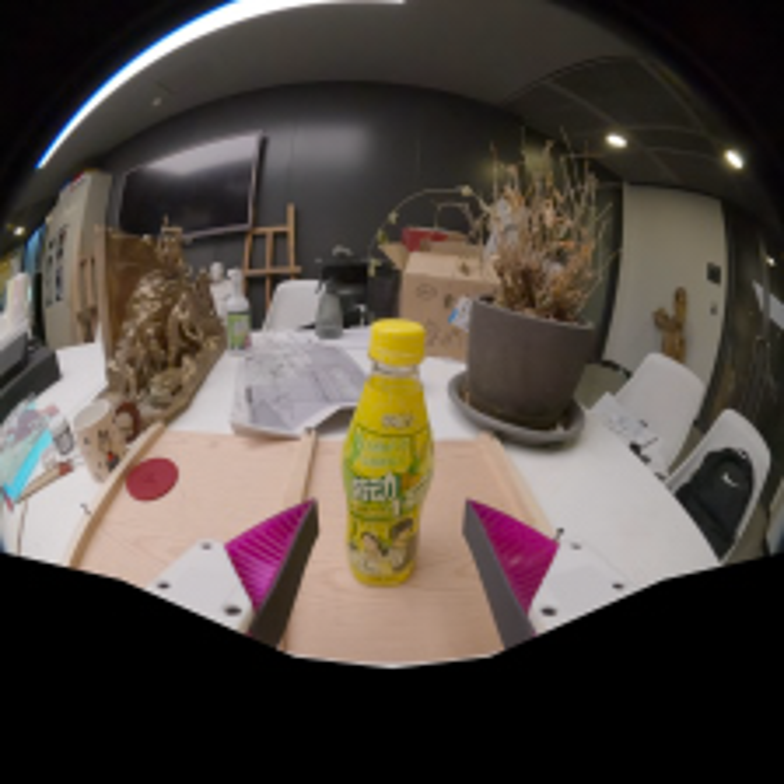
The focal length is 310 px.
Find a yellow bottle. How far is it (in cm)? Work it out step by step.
Pixel: (386, 449)
Endpoints: (344, 451), (432, 451)
Size in the image = 432 − 344 = 88 px
Physical size ≈ 5.5 cm
Distance from the camera = focal length × physical size / size in the image = 310 × 5.5 / 88 = 19.4 cm
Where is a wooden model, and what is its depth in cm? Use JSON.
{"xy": [162, 327], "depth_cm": 51.9}
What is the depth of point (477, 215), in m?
2.240
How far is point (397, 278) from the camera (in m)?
1.991
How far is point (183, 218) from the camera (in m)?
1.728
